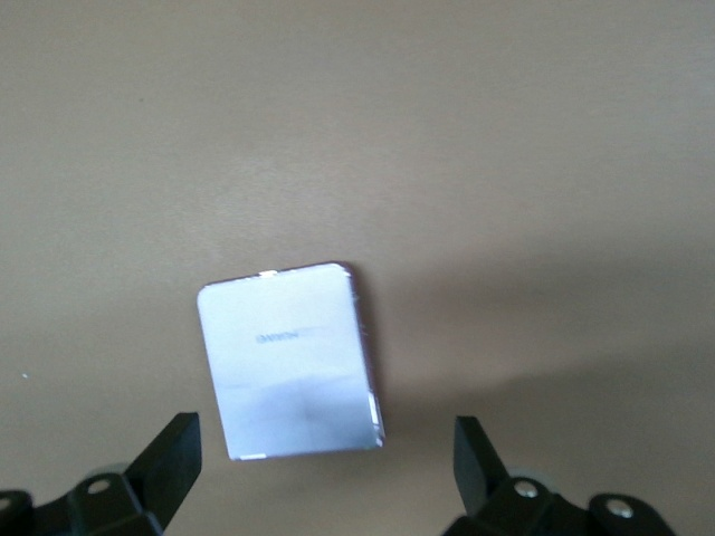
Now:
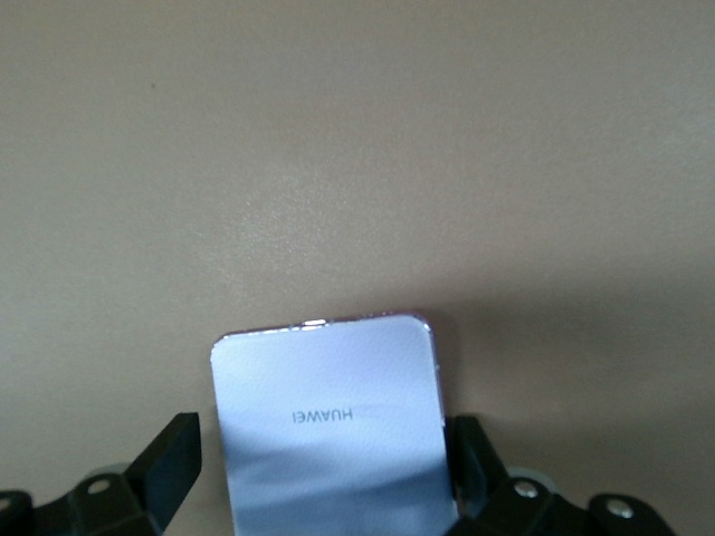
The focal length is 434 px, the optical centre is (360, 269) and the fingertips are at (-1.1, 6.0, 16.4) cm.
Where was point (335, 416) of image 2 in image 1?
[285, 337]
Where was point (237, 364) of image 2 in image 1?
[216, 305]
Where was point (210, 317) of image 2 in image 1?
[196, 274]
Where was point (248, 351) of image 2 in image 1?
[223, 295]
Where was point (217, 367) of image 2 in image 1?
[202, 308]
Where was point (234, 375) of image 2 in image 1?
[214, 313]
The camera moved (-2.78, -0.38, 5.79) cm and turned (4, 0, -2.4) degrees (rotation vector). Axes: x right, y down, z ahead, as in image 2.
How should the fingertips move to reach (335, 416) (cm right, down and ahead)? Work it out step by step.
Same point in image 1: (285, 337)
Lens distortion: small
Without the rotation = (285, 337) rotated by (-4, 0, 2.4) degrees = (281, 365)
Parallax in x = 281 - 335 = -54 px
Pixels from centre = 281 - 360 = -79 px
Depth = (focal length * move right - pixels from centre * move ahead) / parallax = (434 * (-2.78) - (-79) * 5.79) / (-54) = (-1206.52 - (-457.41)) / (-54) = -749.11 / (-54) = 13.9 cm
Right of the camera = (x - centre x) * depth / focal length = (335 - 360) * 13.9 / 434 = -0.8 cm
Down from the camera = (y - centre y) * depth / focal length = (416 - 269) * 13.9 / 434 = 4.7 cm
Offset = (right, down, depth) - fingertips = (-0.8, 4.7, 13.9) - (-1.1, 6.0, 16.4) = (0.3, -1.3, -2.5) cm
Between the fingers? maybe
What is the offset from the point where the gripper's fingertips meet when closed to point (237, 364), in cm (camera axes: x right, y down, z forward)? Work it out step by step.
Same point in image 1: (216, 305)
Lens distortion: small
Without the rotation = (216, 305) rotated by (-4, 0, 2.4) degrees = (213, 330)
Parallax in y = 330 - 364 = -34 px
Pixels from centre = 330 - 269 = 61 px
Depth = (focal length * move down - pixels from centre * move ahead) / parallax = (434 * (-0.38) - 61 * 5.79) / (-34) = (-164.92 - 353.19) / (-34) = -518.11 / (-34) = 15.2 cm
Right of the camera = (x - centre x) * depth / focal length = (237 - 360) * 15.2 / 434 = -4.3 cm
Down from the camera = (y - centre y) * depth / focal length = (364 - 269) * 15.2 / 434 = 3.3 cm
Offset = (right, down, depth) - fingertips = (-4.3, 3.3, 15.2) - (-1.1, 6.0, 16.4) = (-3.2, -2.7, -1.2) cm
Between the fingers? no
